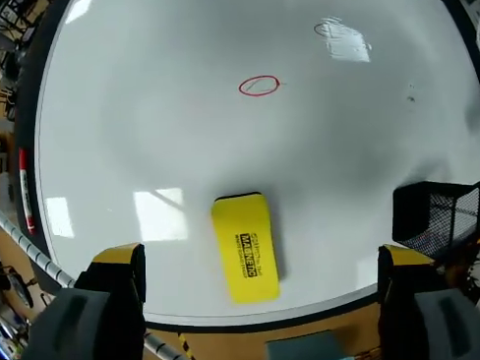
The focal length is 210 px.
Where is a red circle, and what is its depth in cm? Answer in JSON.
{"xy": [253, 80], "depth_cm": 20.5}
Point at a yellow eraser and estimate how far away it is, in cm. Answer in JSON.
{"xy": [242, 215], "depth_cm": 17.1}
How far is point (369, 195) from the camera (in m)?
0.212
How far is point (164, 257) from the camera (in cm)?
18.8
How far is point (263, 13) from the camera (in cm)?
20.9
